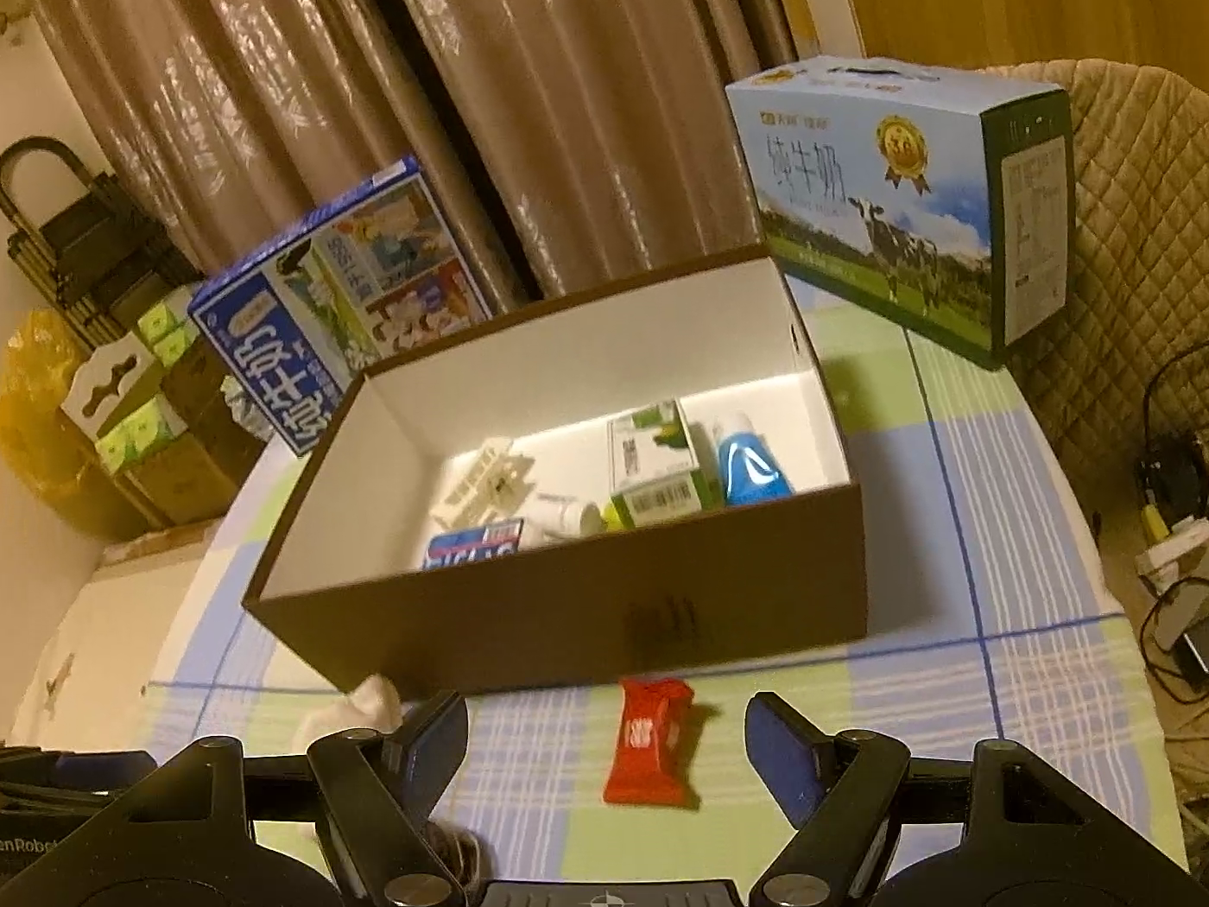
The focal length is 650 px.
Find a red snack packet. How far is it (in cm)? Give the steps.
Pixel: (653, 706)
Endpoints: (645, 804), (651, 681)
Span in the image = √((651 - 645)² + (804 - 681)²) = 123 px
Physical span ≈ 6.3 cm
Depth = focal length · physical span / span in the image = 650 · 6.3 / 123 = 33.3 cm
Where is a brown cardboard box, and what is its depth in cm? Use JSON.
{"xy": [744, 580], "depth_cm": 29.1}
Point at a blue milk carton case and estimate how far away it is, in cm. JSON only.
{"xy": [365, 281], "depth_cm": 58.2}
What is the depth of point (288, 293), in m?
0.56
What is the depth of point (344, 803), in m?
0.07
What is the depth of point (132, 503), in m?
1.35
